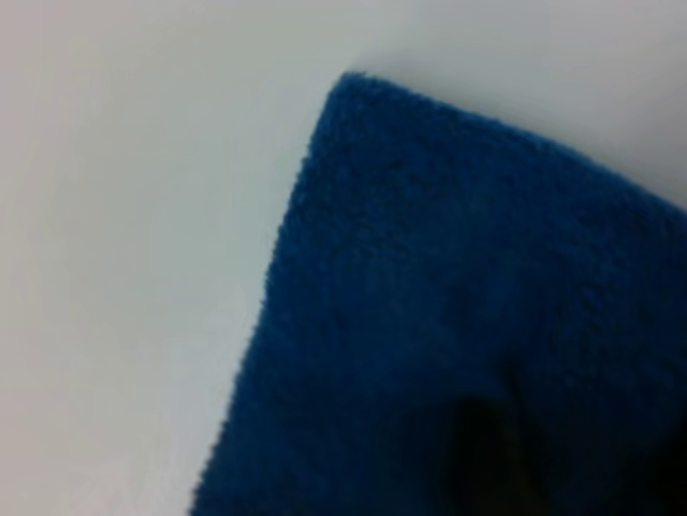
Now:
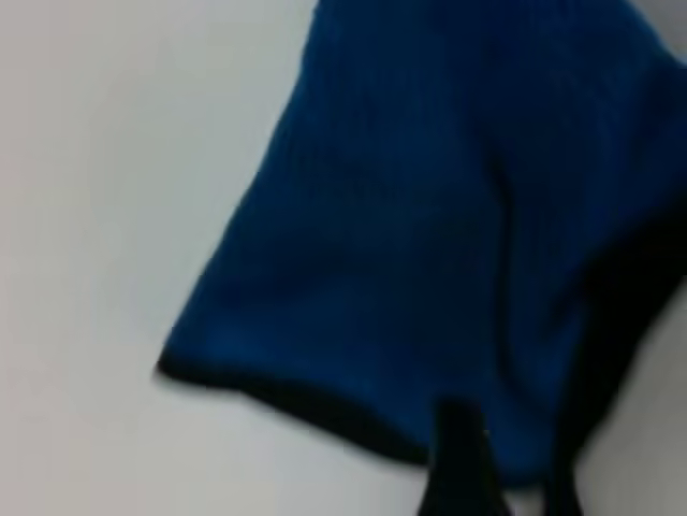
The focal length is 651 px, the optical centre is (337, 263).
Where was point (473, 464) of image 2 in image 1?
on the gripper
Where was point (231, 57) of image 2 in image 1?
[277, 137]
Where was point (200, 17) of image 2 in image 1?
[249, 85]
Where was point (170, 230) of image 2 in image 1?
[149, 339]
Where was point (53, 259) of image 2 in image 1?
out of view
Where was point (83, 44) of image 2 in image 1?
[97, 91]
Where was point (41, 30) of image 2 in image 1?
[49, 66]
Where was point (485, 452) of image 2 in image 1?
on the gripper
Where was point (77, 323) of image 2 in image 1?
out of view
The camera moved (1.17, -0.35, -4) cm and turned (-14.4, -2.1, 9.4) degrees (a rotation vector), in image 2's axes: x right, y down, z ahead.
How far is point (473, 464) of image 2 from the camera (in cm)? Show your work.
In image 1: it moves with the camera, so can't triangulate
Depth ~ 9.9 cm
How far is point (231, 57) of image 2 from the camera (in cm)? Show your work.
In image 1: (277, 137)
Lens distortion: small
Without the rotation = (277, 137) rotated by (14.4, 2.1, -9.4) degrees = (261, -33)
Disparity in y = -33 - 57 = -90 px
Pixels from centre = -33 - 263 = -296 px
Depth = (focal length * move down - pixels from centre * move ahead) / disparity = (651 * (-0.35) - (-296) * (-4)) / (-90) = (-227.85 - 1184) / (-90) = -1411.85 / (-90) = 15.7 cm
